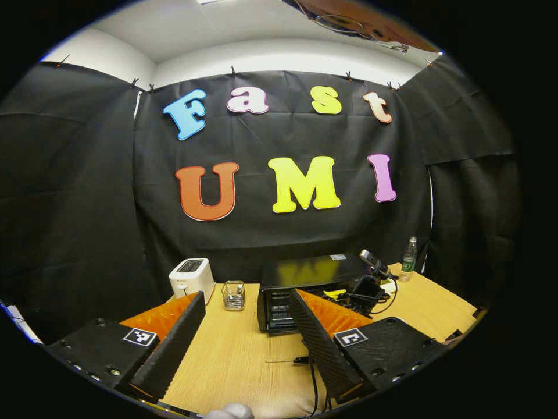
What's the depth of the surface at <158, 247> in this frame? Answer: 76.1 centimeters
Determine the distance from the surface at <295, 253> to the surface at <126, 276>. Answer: 80.5 centimeters
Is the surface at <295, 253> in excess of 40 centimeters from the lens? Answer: yes
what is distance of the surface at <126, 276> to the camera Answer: 57.8 centimeters
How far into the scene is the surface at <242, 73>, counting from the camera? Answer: 77.7 centimeters
